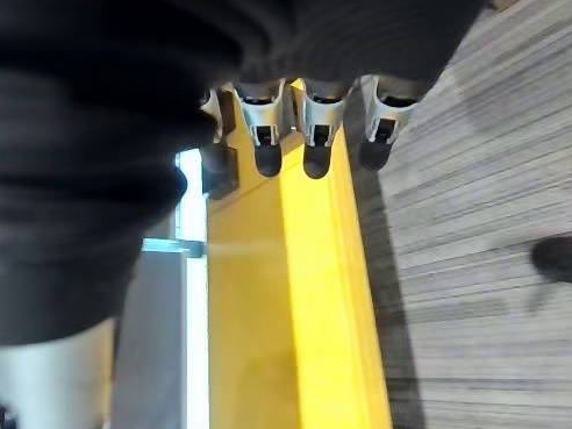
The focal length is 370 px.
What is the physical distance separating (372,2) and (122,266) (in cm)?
7.5

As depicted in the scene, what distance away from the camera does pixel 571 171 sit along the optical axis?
22.38 inches

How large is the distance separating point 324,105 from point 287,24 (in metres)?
0.09

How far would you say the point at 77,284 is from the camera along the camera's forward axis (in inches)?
2.81

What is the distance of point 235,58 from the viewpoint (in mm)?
67

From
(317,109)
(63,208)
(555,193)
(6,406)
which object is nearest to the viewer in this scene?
(63,208)

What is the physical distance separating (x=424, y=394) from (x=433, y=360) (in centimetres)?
6.7

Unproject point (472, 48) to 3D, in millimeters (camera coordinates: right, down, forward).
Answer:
(340, -304, 683)

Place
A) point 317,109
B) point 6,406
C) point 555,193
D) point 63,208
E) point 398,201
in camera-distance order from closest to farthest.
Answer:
point 63,208 < point 6,406 < point 317,109 < point 555,193 < point 398,201

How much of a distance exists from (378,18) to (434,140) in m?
0.71

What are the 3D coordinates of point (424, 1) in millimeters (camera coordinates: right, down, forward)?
(29, -44, 77)

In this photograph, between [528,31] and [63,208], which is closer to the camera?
[63,208]

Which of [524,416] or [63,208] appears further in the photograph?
[524,416]

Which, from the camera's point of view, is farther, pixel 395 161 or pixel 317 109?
pixel 395 161

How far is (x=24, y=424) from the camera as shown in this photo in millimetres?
83

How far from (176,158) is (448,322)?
0.72 meters

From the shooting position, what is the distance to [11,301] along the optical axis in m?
0.07

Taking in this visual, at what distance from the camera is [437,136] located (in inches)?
28.42

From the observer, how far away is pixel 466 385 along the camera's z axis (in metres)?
0.66

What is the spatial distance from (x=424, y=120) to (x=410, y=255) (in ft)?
0.89

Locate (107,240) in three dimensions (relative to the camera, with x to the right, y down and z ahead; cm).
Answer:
(-3.2, 0.5, 6.5)

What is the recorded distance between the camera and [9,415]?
0.267 ft

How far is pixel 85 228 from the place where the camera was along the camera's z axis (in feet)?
0.20
